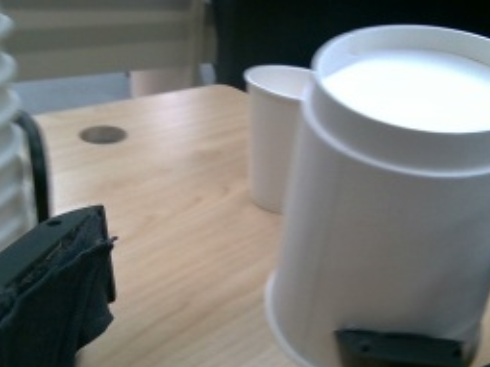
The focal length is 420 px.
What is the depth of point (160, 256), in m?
0.30
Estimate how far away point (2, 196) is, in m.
0.15
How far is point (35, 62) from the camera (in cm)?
148.1
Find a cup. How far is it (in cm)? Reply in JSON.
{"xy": [273, 139], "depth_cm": 33.4}
